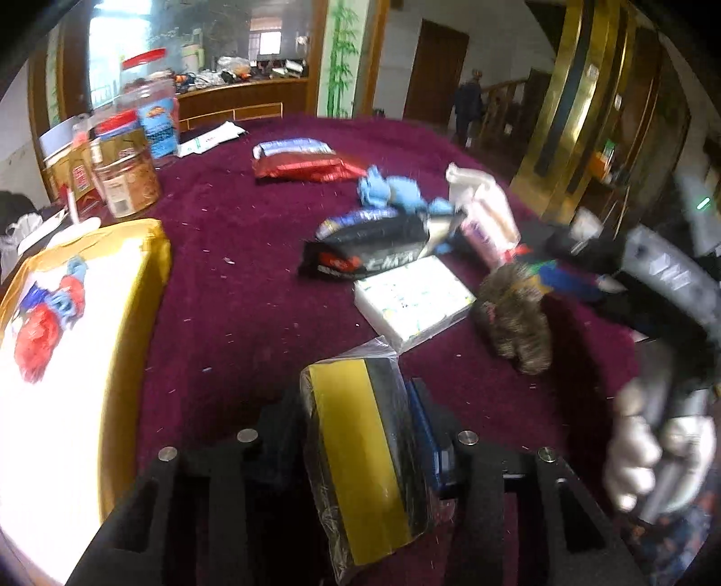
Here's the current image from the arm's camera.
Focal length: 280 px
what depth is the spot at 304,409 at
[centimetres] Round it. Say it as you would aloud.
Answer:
ten centimetres
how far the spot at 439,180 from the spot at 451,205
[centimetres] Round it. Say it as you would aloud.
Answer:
nineteen centimetres
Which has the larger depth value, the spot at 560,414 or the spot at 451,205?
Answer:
the spot at 451,205
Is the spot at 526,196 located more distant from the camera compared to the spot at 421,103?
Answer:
no
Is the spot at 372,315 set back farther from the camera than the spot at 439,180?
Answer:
no
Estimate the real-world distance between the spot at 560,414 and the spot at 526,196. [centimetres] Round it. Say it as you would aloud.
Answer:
two hundred twenty-one centimetres
